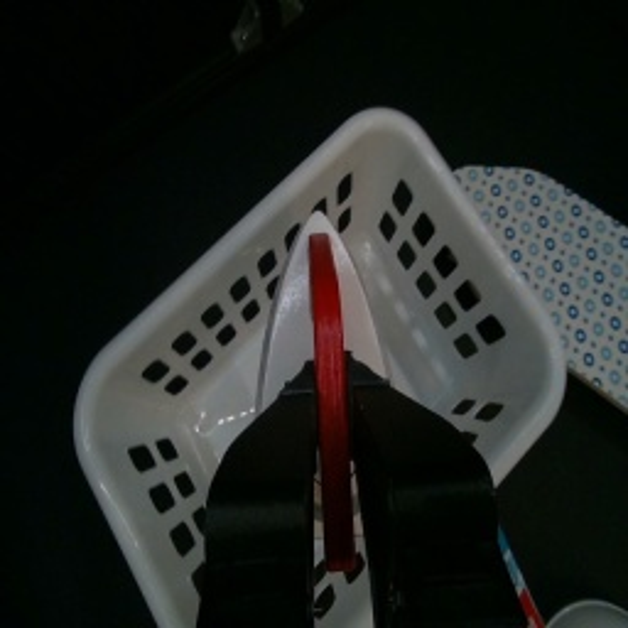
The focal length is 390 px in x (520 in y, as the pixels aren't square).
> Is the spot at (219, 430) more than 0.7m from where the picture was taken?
no
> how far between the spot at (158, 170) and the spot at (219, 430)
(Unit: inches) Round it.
9in or so.
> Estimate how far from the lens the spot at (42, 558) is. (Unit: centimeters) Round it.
Depth: 34cm.
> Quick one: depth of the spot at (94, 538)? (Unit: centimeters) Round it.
I'd estimate 35cm.
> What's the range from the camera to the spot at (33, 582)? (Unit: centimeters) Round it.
34cm, roughly.
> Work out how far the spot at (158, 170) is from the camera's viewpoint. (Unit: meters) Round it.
Depth: 0.41m.
